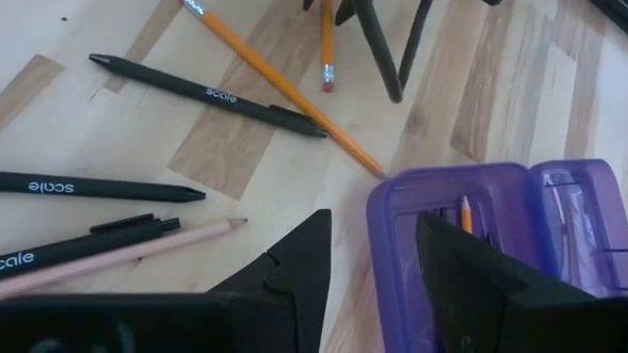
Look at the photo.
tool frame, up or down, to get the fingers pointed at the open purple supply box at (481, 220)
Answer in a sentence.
For pointing at the open purple supply box at (481, 220), the required vertical shift in gripper coordinates is down.
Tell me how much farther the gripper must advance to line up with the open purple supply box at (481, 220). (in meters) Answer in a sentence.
Moving straight along its axis, the tool tip reaches the level of the open purple supply box at (481, 220) after 0.151 meters.
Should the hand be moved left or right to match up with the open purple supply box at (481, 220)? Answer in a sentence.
In the photo, the open purple supply box at (481, 220) is found to the right of the gripper.
